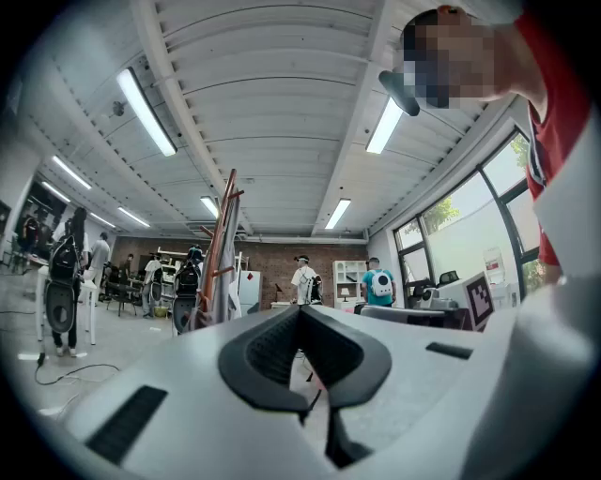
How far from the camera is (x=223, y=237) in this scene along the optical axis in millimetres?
662

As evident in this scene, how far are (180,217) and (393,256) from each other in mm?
5933

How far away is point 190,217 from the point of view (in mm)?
3372

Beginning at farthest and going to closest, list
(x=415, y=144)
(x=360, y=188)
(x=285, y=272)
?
1. (x=285, y=272)
2. (x=360, y=188)
3. (x=415, y=144)

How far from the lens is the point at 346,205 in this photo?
241.4cm

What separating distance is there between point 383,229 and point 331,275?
2015mm

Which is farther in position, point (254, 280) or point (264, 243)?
point (264, 243)

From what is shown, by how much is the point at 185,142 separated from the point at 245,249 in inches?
126.92

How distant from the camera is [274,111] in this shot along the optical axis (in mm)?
1248

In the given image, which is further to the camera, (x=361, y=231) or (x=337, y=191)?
(x=361, y=231)

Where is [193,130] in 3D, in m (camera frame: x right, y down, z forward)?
(-1.316, -1.332, 1.248)

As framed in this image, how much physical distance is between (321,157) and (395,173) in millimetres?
1376

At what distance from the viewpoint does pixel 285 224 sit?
3.865 m

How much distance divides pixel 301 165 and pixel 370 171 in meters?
1.148

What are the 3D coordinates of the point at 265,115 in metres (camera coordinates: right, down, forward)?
(-0.401, -1.398, 1.291)

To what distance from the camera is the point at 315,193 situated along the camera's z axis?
2.721 meters

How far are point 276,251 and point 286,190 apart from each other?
2120 mm

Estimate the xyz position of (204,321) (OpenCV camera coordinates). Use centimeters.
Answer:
(-35.8, 30.9, 42.4)

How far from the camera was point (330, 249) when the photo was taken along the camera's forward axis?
4364mm

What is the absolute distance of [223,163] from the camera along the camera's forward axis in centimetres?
191.4

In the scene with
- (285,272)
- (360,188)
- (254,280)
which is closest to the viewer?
(360,188)

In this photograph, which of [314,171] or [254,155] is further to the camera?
[314,171]

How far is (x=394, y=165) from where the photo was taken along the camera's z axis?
191.8 centimetres
